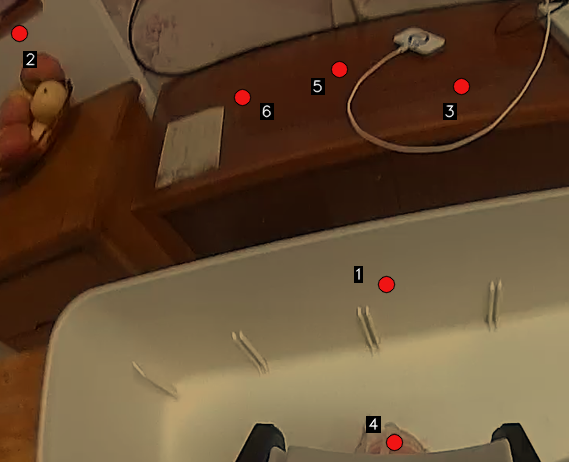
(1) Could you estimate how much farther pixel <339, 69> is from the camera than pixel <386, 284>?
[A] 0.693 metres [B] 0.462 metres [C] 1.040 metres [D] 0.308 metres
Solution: [A]
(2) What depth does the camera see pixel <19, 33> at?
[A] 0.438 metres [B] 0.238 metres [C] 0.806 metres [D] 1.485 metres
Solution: [C]
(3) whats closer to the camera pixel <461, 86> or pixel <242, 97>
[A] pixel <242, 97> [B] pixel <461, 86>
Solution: [B]
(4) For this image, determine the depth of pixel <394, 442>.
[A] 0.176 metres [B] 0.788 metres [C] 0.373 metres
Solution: [A]
